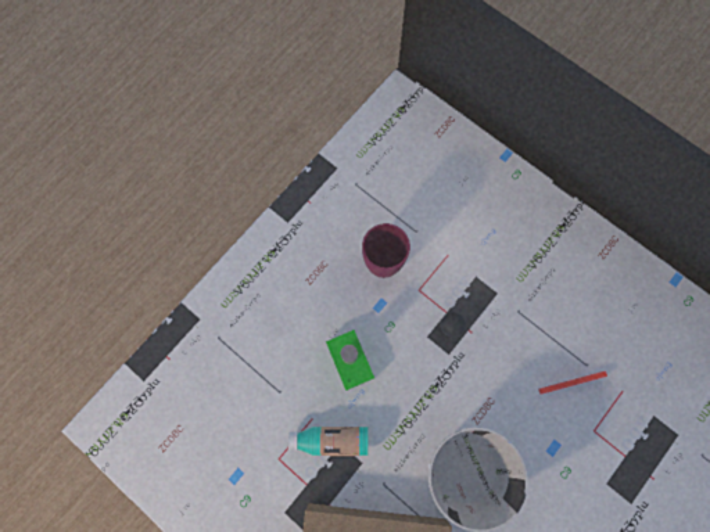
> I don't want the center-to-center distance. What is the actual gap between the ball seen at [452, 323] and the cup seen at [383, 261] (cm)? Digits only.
10.7
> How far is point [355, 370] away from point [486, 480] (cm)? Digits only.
27.5
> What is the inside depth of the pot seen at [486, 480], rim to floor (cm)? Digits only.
10.4
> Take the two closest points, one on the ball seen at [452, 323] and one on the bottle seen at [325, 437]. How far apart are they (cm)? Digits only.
20.0
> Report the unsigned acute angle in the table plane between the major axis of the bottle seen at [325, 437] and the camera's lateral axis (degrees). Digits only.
0
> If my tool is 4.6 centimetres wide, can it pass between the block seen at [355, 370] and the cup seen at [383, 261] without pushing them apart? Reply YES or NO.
YES.
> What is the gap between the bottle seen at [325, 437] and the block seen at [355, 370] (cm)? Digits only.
5.7
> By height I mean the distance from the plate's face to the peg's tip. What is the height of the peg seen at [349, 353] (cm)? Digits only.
5.8
